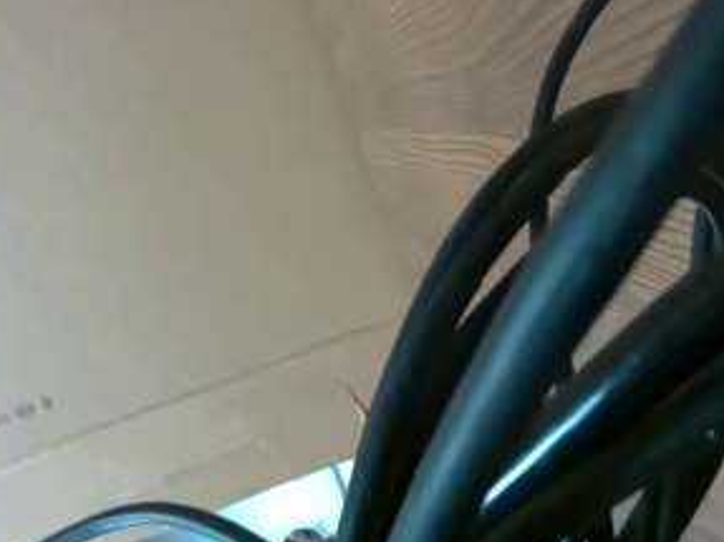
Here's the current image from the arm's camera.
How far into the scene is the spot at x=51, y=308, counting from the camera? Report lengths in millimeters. about 832 mm
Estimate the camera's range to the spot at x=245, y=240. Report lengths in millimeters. about 852 mm
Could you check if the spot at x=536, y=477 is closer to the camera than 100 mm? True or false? true
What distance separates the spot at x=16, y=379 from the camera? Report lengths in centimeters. about 83.1 cm
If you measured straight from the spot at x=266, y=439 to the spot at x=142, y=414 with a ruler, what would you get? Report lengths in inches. about 5.1 in
